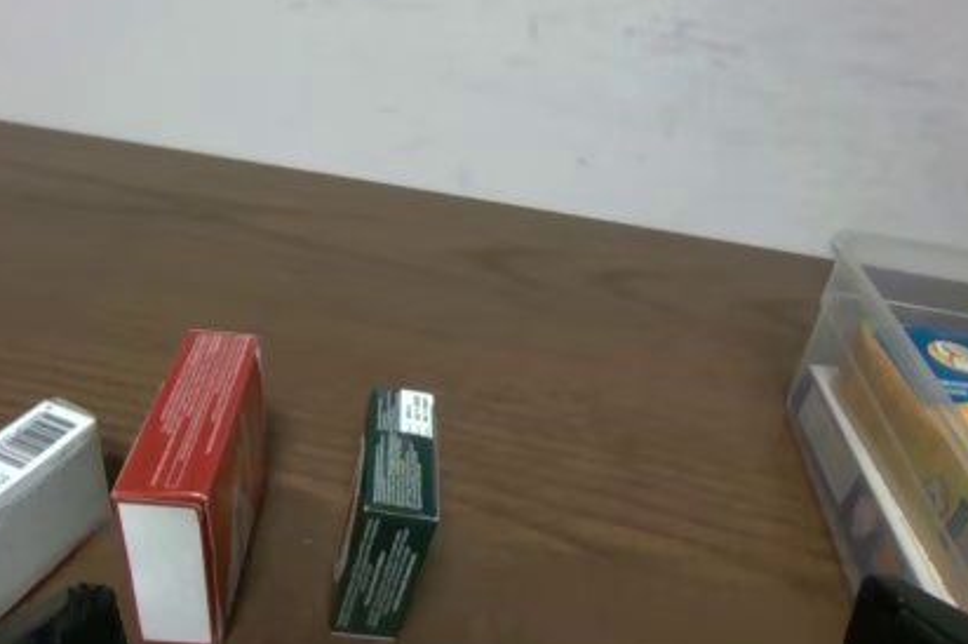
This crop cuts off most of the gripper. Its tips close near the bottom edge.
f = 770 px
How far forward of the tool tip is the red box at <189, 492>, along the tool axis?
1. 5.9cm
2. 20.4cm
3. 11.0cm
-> 3
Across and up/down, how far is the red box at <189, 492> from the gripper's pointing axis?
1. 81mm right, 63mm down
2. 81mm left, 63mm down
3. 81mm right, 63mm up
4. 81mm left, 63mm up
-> 2
